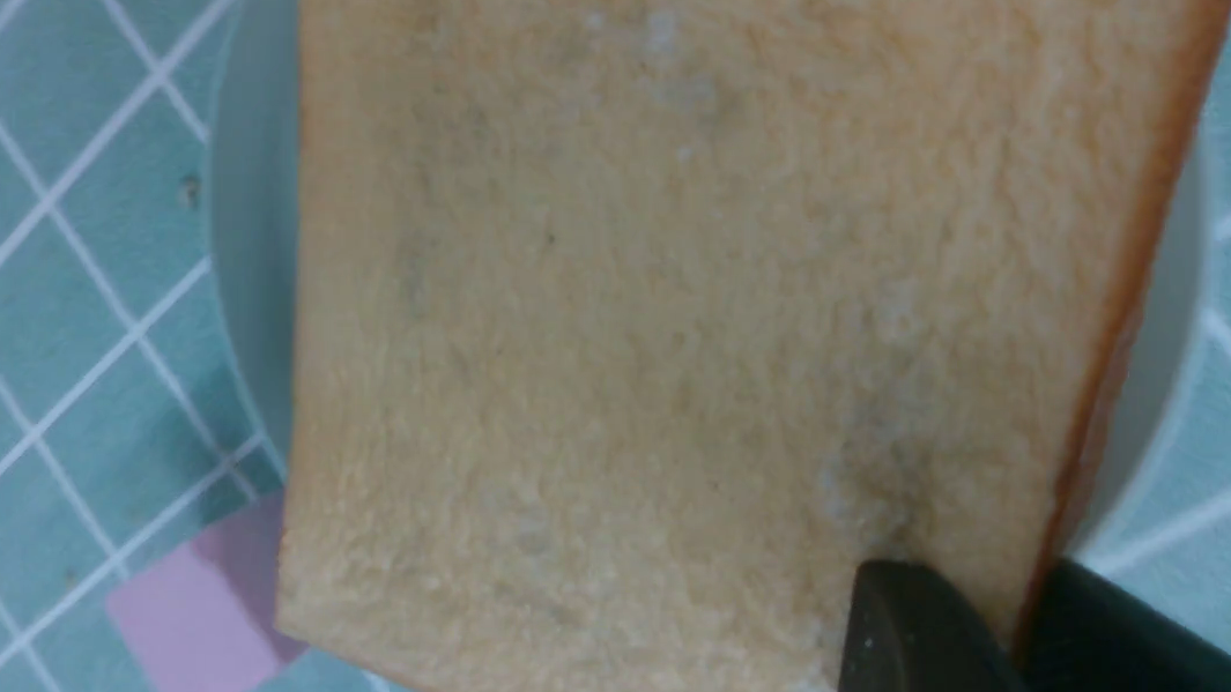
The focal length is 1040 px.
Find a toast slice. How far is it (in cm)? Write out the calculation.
Location: (672, 334)
Edges: (294, 368), (1110, 368)
Span in pixels = 1110 - 294 = 816 px
Physical span ≈ 10.3 cm
Distance from the camera = focal length * physical span / span in pixels = 1040 * 10.3 / 816 = 13.1 cm
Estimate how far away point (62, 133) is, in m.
0.246
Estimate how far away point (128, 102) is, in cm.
23.8
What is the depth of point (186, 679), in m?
0.215
